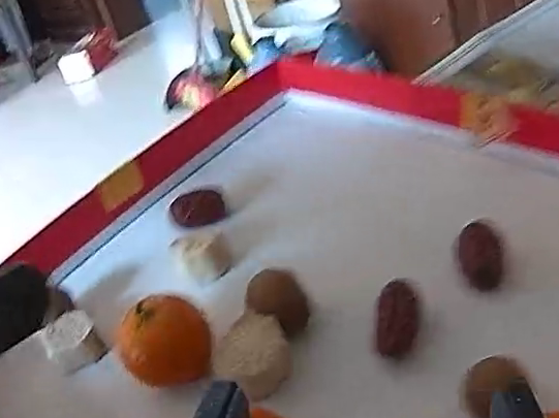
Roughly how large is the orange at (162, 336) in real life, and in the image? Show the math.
Real size: about 3.2 cm
Endpoints: (152, 296), (174, 384)
Apparent size = sqrt((174 - 152)^2 + (384 - 296)^2) = 91 px
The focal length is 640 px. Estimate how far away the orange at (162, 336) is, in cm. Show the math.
Depth = focal length * real size / apparent size = 640 * 3.2 / 91 = 22.5 cm
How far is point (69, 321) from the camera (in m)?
0.24
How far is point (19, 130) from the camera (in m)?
2.67
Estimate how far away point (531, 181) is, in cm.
28.3
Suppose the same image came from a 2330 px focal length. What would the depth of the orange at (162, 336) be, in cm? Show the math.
Depth = focal length * real size / apparent size = 2330 * 3.2 / 91 = 81.9 cm
